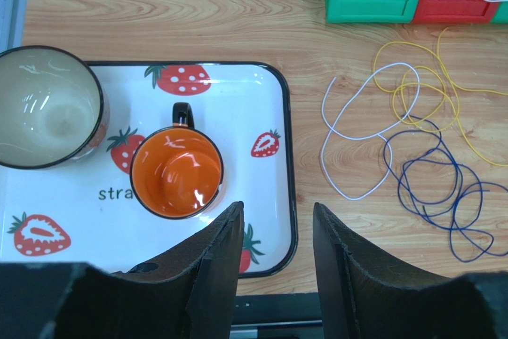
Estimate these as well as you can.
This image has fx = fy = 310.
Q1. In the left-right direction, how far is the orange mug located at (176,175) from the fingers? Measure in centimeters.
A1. Left 12.5 cm.

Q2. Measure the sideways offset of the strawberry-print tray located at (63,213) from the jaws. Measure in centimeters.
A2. Left 25.2 cm.

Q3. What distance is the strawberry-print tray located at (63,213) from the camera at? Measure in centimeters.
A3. 35.1 cm.

